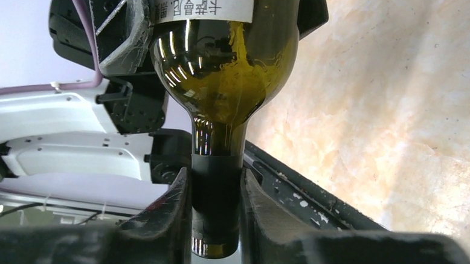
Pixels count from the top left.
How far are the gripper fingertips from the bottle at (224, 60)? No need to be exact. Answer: 7 cm
